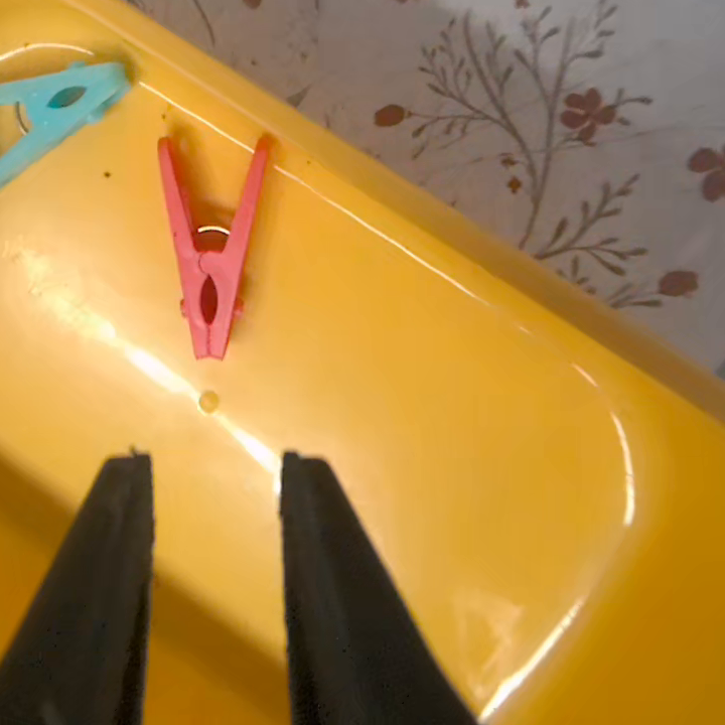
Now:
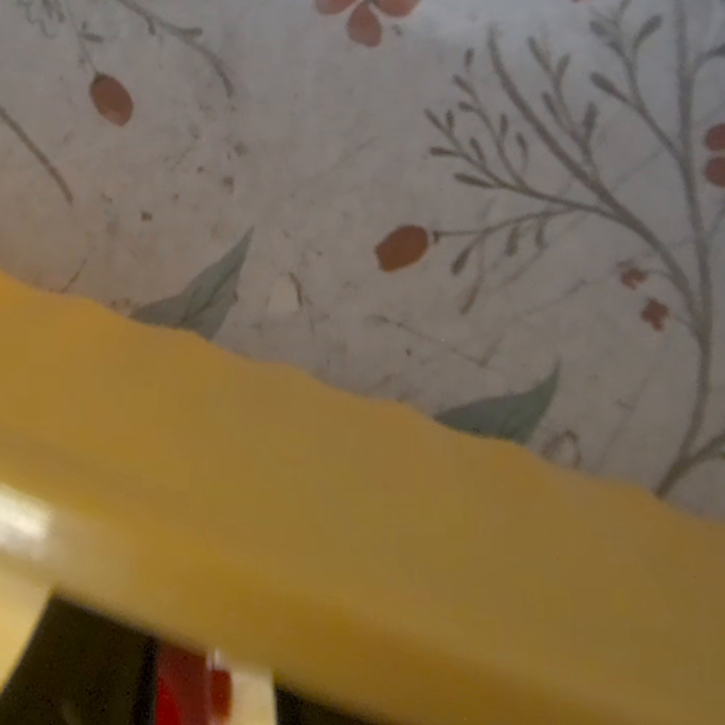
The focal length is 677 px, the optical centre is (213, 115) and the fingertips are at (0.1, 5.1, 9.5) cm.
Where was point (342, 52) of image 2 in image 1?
[384, 2]
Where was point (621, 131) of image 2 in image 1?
[522, 84]
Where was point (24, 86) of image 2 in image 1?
out of view
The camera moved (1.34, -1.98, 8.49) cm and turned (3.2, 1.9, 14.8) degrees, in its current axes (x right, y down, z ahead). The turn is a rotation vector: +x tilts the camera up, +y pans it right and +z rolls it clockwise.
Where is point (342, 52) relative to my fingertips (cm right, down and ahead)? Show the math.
In image 1: (384, 2)
Lens distortion: small, but non-square pixels can throw off triangulation
Depth by eye ≈ 10.4 cm
Right of the camera = (x - centre x) * depth / focal length = (342 - 213) * 10.4 / 677 = 2.0 cm
Down from the camera = (y - centre y) * depth / focal length = (52 - 115) * 10.4 / 677 = -1.0 cm
Offset = (right, down, depth) - fingertips = (2.0, -1.0, 10.4) - (0.1, 5.1, 9.5) = (1.9, -6.1, 0.9) cm
If I closed now, would that point be between the fingertips? no
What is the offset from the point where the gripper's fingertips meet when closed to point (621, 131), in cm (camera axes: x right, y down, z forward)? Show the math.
In image 1: (522, 84)
Lens distortion: small
Without the rotation = (522, 84) rotated by (-3.2, -1.9, -14.8) degrees = (481, 48)
Shift in x = 481 - 621 = -140 px
Pixels from centre = 481 - 213 = 268 px
Depth = (focal length * move right - pixels from centre * move ahead) / shift = (677 * 1.34 - 268 * 8.49) / (-140) = (907.18 - 2275.32) / (-140) = -1368.14 / (-140) = 9.8 cm
Right of the camera = (x - centre x) * depth / focal length = (621 - 213) * 9.8 / 677 = 5.9 cm
Down from the camera = (y - centre y) * depth / focal length = (131 - 115) * 9.8 / 677 = 0.2 cm
Offset = (right, down, depth) - fingertips = (5.9, 0.2, 9.8) - (0.1, 5.1, 9.5) = (5.8, -4.9, 0.3) cm
If I closed now, would that point be between the fingertips? no
